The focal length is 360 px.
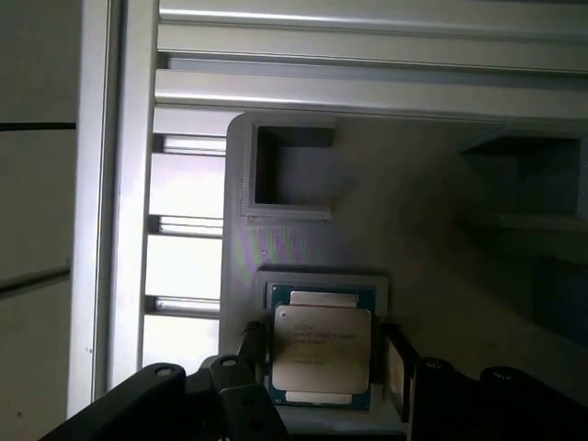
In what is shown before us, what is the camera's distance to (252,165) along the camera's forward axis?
0.131m

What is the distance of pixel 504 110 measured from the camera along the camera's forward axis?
170mm

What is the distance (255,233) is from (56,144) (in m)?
1.076

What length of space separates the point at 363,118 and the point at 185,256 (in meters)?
0.107

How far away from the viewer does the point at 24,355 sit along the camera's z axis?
1.024 m

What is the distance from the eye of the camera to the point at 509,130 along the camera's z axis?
0.132 m

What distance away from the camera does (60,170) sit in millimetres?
1002

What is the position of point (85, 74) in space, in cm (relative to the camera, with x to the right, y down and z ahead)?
(-10.1, -7.2, 17.4)

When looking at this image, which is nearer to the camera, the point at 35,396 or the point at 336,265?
the point at 336,265

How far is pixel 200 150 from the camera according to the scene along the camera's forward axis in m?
0.176

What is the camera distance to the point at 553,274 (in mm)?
154

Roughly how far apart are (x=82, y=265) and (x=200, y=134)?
0.284 ft

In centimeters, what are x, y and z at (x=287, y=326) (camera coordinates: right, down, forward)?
(-0.3, 4.4, 15.7)

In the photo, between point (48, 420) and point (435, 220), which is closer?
point (435, 220)

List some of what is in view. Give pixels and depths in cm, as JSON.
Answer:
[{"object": "chip", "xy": [322, 349], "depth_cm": 15.7}]

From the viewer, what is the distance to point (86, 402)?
179 millimetres

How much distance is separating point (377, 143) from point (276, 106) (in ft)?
0.167

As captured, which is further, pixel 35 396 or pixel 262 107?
pixel 35 396
